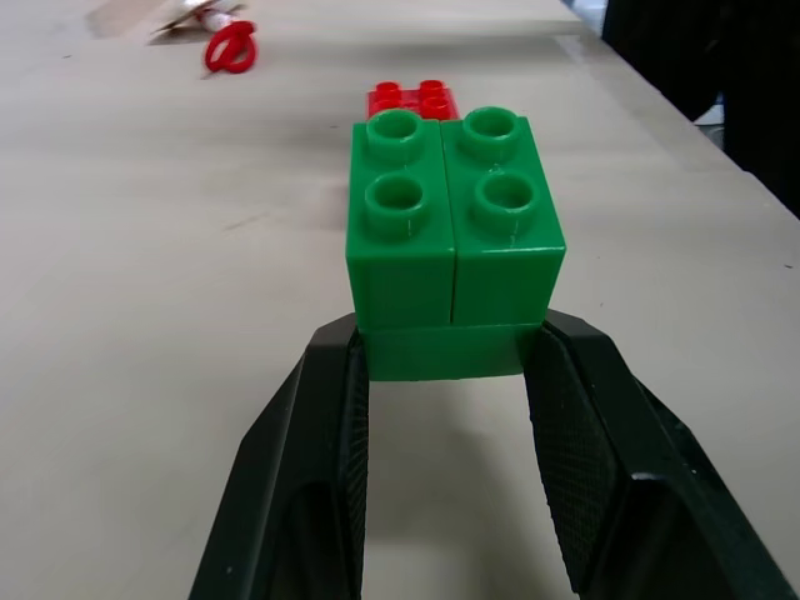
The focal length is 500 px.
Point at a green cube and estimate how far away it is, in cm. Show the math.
Location: (448, 240)
Edge pixels: (347, 243), (560, 227)
Size in pixels = √((560 - 347)² + (243 - 227)²) = 214 px
Actual size ≈ 3.3 cm
Depth = focal length × actual size / size in pixels = 500 × 3.3 / 214 = 7.7 cm
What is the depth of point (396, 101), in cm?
16.5
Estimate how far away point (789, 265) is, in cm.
15.3
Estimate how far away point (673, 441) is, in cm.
6.2
